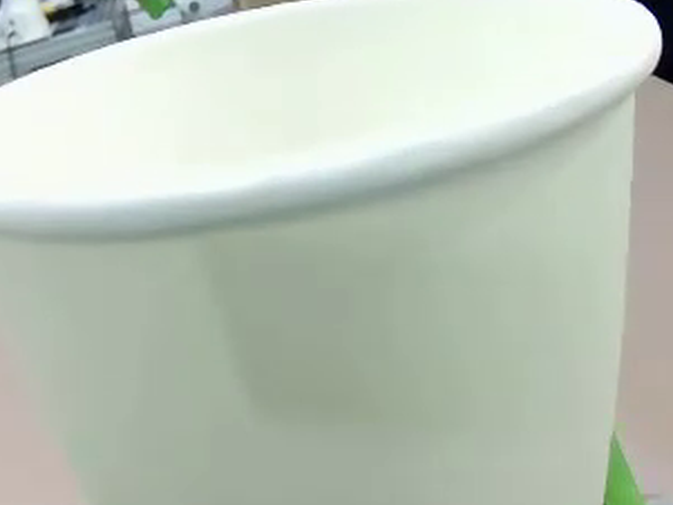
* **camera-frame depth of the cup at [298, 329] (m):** 0.064
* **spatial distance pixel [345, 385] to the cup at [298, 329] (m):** 0.007
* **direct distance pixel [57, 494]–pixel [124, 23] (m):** 2.415
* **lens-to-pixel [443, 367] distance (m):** 0.069
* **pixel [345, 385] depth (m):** 0.067
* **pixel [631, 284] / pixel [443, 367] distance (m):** 0.273
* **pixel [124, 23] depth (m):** 2.473
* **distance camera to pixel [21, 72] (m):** 2.289
